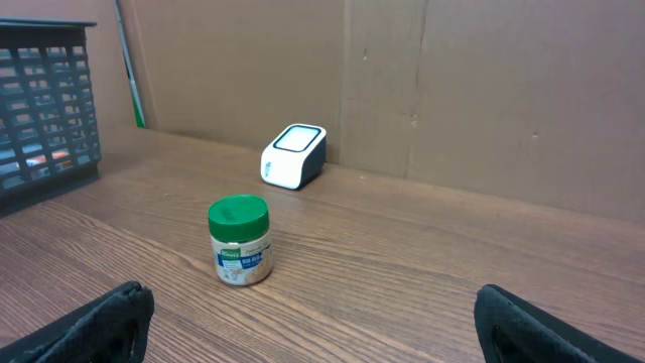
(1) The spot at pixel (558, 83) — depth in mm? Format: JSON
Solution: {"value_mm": 482}
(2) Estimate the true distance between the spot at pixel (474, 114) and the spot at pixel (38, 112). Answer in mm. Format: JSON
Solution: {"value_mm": 702}
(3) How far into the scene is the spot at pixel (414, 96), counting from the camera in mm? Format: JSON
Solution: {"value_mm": 589}
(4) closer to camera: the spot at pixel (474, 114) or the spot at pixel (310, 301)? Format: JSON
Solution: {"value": "spot at pixel (310, 301)"}
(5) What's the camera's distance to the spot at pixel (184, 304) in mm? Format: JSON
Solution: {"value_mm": 345}
